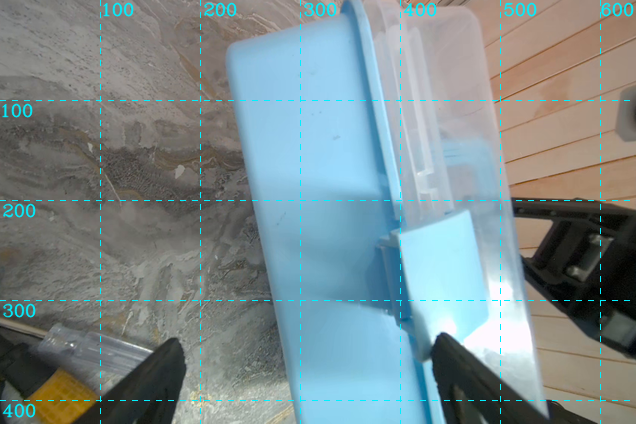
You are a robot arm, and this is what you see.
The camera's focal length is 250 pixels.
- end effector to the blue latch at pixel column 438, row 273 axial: 0.020 m
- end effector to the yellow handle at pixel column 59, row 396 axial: 0.026 m
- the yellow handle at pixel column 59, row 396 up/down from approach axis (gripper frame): down by 0.074 m
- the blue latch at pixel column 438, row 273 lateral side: right
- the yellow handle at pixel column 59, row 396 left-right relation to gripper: left
